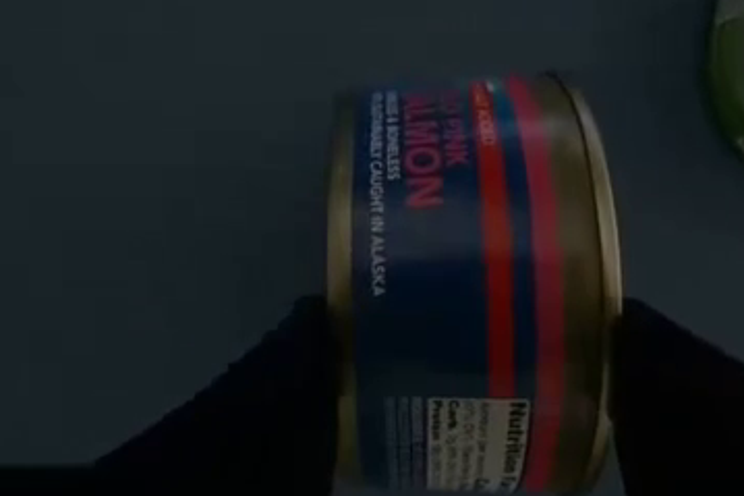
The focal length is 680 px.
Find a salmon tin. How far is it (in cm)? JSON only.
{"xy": [467, 279], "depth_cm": 9.4}
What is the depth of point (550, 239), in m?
0.096
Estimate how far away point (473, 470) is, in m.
0.102
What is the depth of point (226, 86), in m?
0.179
